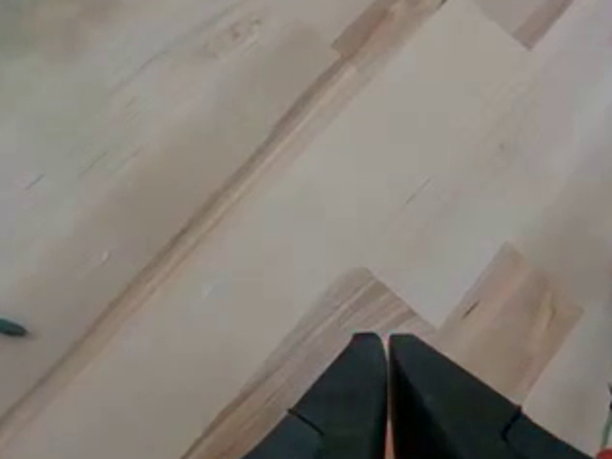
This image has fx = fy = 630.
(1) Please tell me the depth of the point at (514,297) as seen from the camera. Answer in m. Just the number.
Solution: 0.251
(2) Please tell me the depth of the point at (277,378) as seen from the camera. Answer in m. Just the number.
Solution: 0.231
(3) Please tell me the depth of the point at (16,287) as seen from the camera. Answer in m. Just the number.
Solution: 0.228
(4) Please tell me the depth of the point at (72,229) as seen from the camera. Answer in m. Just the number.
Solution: 0.236
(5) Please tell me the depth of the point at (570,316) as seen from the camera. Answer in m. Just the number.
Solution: 0.252
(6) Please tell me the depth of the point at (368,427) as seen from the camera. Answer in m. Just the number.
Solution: 0.070
